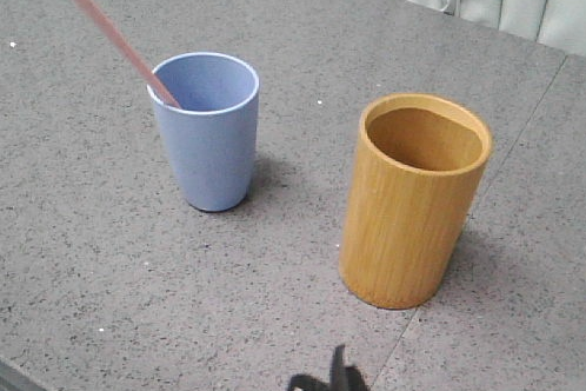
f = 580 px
Which way along the image's horizontal axis does the bamboo holder at pixel <423, 147> need to go to meet the blue cup at pixel <208, 136>? Select left or right.
[a] right [b] left
[b]
Would a finger opening of 40 mm be wide enough for the bamboo holder at pixel <423, 147>?
[a] Yes [b] No
[b]
Check this for me: is the blue cup at pixel <208, 136> narrower than 160 mm?
[a] Yes [b] No
[a]
